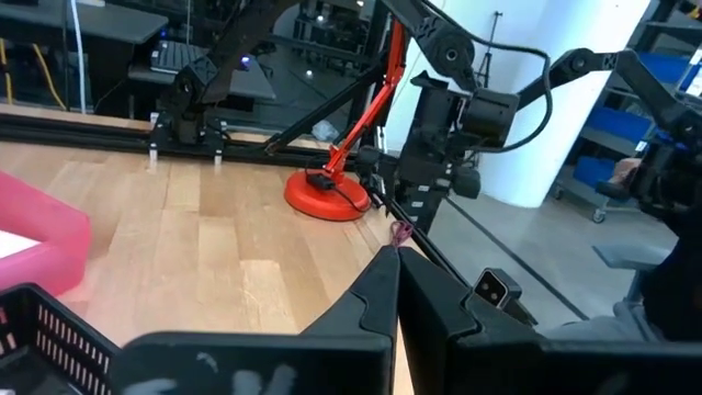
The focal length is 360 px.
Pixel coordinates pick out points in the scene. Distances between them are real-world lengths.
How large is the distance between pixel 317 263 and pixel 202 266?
0.14 m

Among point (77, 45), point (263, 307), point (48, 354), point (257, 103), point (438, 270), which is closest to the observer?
point (438, 270)

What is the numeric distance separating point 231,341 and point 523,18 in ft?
10.72

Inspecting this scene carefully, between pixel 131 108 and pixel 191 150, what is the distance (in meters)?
0.40

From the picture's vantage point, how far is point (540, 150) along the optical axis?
11.071 ft

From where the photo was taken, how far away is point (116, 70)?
0.85 meters

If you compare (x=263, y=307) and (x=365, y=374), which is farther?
(x=263, y=307)

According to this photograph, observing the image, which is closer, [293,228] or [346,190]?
[293,228]

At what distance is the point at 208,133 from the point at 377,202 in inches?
14.13

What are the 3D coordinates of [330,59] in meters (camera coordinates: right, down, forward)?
(-0.252, -1.488, 3.733)

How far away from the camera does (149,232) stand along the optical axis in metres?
0.44

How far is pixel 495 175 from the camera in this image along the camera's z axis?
359.8cm

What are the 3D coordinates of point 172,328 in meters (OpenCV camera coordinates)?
(-0.169, 0.119, 0.328)

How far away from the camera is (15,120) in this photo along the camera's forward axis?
59.0cm

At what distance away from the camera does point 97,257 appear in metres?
0.38

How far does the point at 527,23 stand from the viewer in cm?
269.0

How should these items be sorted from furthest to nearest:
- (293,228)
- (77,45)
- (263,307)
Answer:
(77,45) > (293,228) > (263,307)

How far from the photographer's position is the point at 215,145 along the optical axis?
674mm

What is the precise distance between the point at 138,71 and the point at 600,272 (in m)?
3.14

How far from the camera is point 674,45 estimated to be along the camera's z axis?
3.28 metres

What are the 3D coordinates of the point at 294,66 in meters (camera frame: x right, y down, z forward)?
(-0.631, -1.414, 3.719)

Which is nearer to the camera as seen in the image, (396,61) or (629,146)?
(396,61)

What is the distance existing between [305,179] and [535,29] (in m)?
2.83
